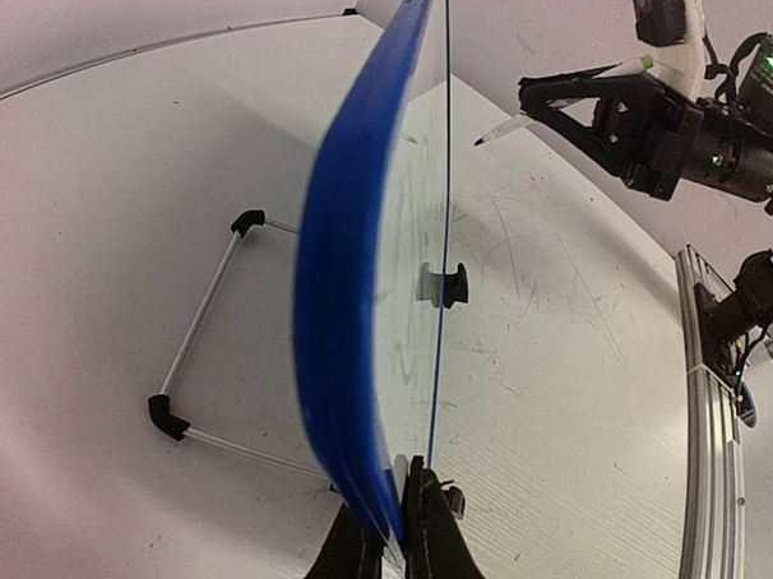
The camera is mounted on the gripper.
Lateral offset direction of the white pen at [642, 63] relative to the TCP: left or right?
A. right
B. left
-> A. right
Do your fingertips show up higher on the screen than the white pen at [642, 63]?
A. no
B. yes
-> A. no
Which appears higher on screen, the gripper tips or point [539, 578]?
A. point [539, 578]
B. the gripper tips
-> B. the gripper tips
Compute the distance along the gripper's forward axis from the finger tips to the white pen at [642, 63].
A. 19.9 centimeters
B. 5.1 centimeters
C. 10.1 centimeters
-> A. 19.9 centimeters
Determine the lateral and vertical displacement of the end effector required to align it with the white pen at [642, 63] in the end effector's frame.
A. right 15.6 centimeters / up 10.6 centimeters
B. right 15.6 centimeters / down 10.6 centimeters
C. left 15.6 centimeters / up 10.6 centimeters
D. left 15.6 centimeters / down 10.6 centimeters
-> A. right 15.6 centimeters / up 10.6 centimeters
